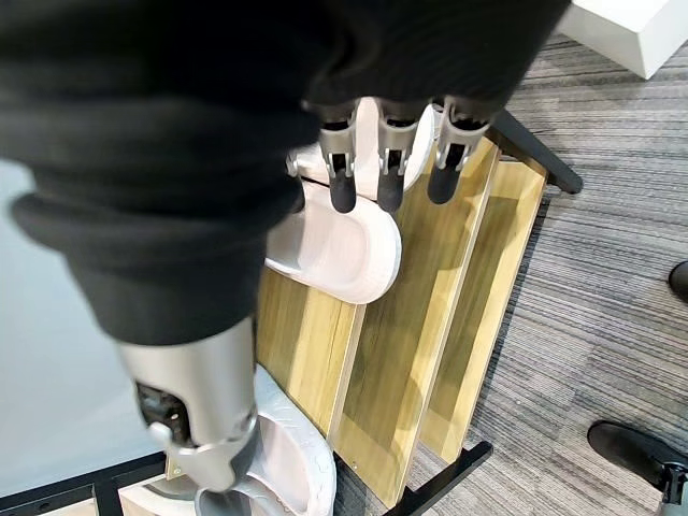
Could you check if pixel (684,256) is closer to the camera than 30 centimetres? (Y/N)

N

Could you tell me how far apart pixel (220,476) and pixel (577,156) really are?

70.1 centimetres

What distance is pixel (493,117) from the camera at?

9.6 centimetres

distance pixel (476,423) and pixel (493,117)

72.3 centimetres

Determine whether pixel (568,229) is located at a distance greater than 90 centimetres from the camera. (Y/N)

N

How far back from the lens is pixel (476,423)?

68.2 centimetres

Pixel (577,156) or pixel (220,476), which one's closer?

Pixel (220,476)

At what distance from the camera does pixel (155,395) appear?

6.2 centimetres

